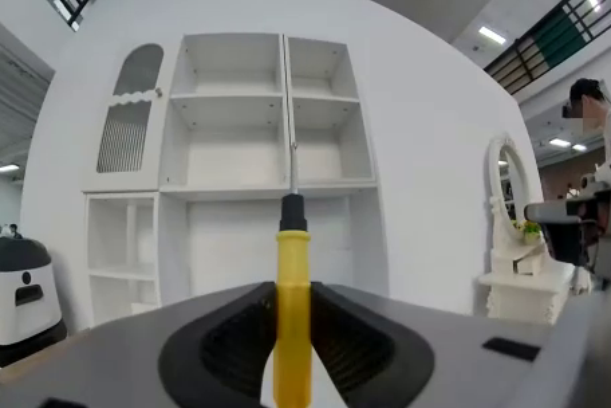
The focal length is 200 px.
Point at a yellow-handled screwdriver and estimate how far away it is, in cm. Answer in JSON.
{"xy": [292, 308], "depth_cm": 9.4}
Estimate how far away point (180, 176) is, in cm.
71.2
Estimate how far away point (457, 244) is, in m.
0.872
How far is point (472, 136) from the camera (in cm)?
102.8
